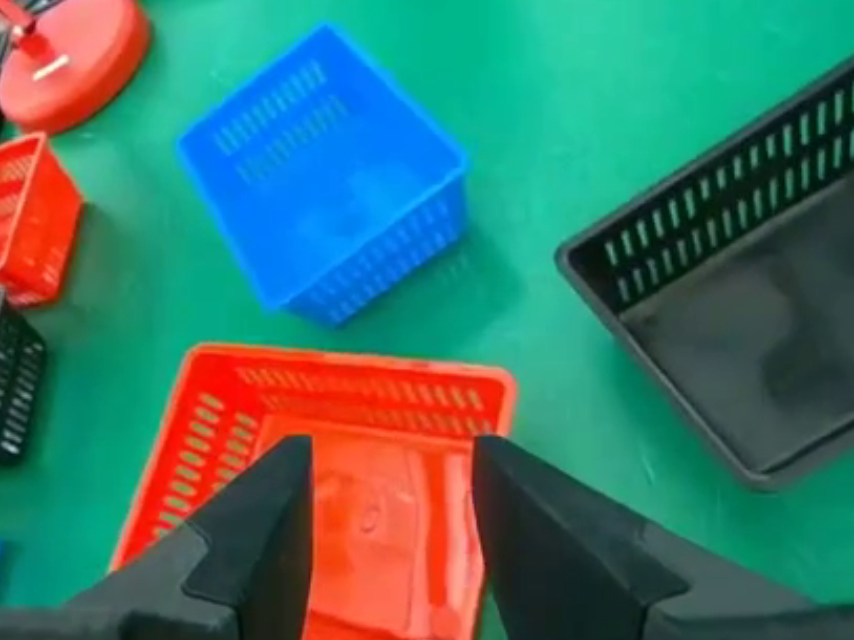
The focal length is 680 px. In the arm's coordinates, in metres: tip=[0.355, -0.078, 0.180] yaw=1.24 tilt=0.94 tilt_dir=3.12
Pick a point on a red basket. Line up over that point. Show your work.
Red basket: at (391, 414)
Where the gripper would land: (549, 629)
Offset right in the picture ≈ -0.051 m
Offset up in the picture ≈ 0.090 m
Picture right, in the arm's axes = (cos(yaw), sin(yaw)) = (cos(1.24), sin(1.24)) = (0.325, 0.946)
Picture up, in the arm's axes = (-sin(yaw), cos(yaw)) = (-0.946, 0.325)
Move = offset right × picture right + offset up × picture up = -0.051 × (0.325, 0.946) + 0.090 × (-0.946, 0.325) = (-0.102, -0.019) m
Target = tip + move = (0.355, -0.078) + (-0.102, -0.019) = (0.253, -0.097) m
Distance to move = √((-0.102)² + (-0.019)²) = 0.104 m
Lined up already (within 0.02 m)? 0.104 ≥ 0.02, so no
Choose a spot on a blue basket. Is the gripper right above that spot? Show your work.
Blue basket: at (324, 164)
Where the gripper would land: (549, 629)
Offset right in the picture ≈ -0.089 m
Offset up in the picture ≈ 0.268 m
Picture right, in the arm's axes = (cos(yaw), sin(yaw)) = (cos(1.24), sin(1.24)) = (0.325, 0.946)
Picture up, in the arm's axes = (-sin(yaw), cos(yaw)) = (-0.946, 0.325)
Move = offset right × picture right + offset up × picture up = -0.089 × (0.325, 0.946) + 0.268 × (-0.946, 0.325) = (-0.282, 0.003) m
Target = tip + move = (0.355, -0.078) + (-0.282, 0.003) = (0.073, -0.075) m
Distance to move = √((-0.282)² + 0.003²) = 0.282 m
Lined up (within 0.02 m)? 0.282 ≥ 0.02, so no
